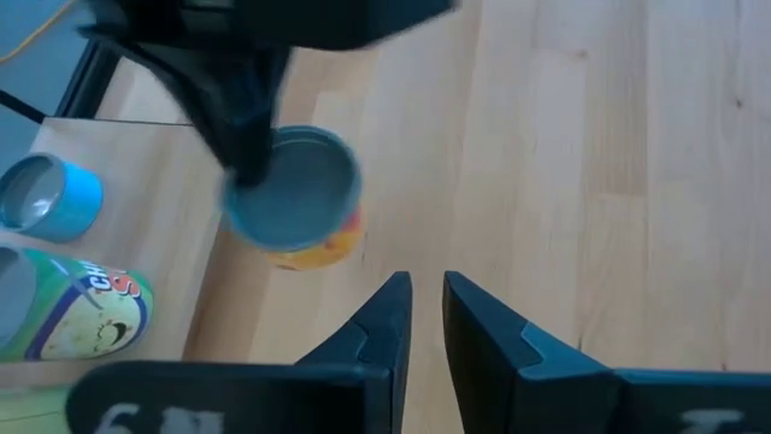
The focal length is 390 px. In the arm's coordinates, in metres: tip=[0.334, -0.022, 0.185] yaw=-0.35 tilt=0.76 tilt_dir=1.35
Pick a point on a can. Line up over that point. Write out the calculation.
Can: pixel (76, 303)
Where the gripper would land: (435, 349)
Offset right in the picture: about -0.202 m
Offset up in the picture: about 0.018 m
Picture right, in the arm's axes = (cos(yaw), sin(yaw)) = (cos(-0.35), sin(-0.35)) = (0.939, -0.343)
Picture up, in the arm's axes = (-sin(yaw), cos(yaw)) = (0.343, 0.939)
Move = offset right * picture right + offset up * picture up = -0.202 * (0.939, -0.343) + 0.018 * (0.343, 0.939) = (-0.184, 0.086) m
Goal = tip + move = (0.334, -0.022) + (-0.184, 0.086) = (0.150, 0.064) m
Distance to move = sqrt((-0.184)^2 + 0.086^2) = 0.203 m
Lined up before moving (within 0.02 m)? 0.203 >= 0.02, so no
